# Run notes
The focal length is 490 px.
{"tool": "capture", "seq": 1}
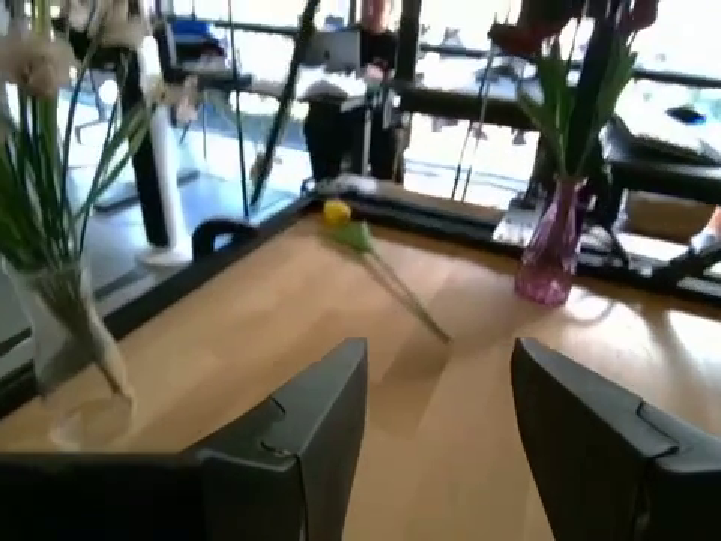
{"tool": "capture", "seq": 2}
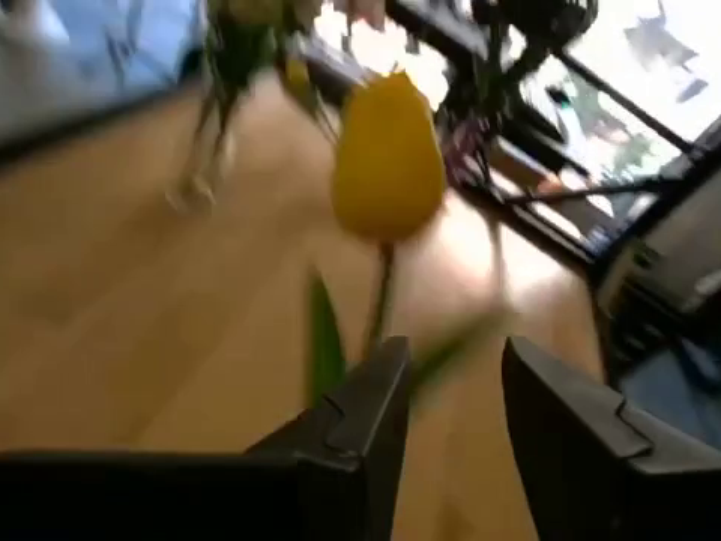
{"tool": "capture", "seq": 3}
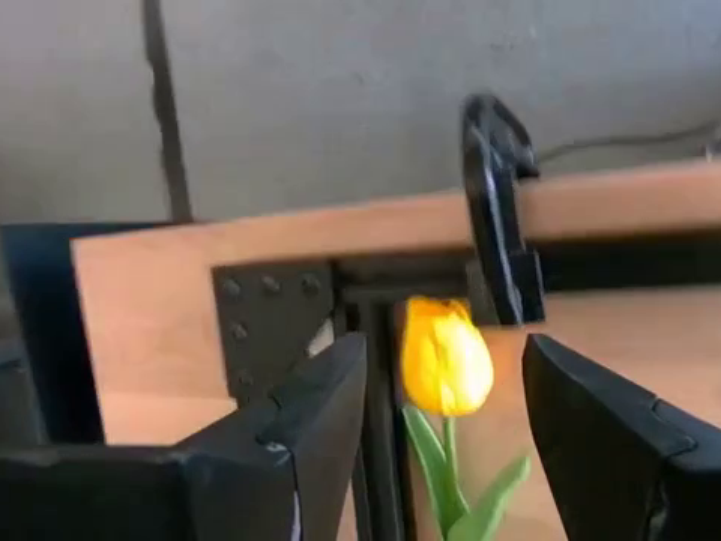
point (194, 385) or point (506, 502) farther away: point (194, 385)
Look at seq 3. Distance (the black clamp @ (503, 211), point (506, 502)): 12.6 cm
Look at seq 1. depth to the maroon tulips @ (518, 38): 47.8 cm
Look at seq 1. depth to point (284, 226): 70.9 cm
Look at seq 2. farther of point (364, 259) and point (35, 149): point (364, 259)
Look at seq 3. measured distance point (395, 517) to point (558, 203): 14.6 cm
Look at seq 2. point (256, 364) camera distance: 44.7 cm
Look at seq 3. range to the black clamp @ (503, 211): 16.1 cm
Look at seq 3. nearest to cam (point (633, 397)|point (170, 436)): point (633, 397)
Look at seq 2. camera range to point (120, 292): 43.5 cm
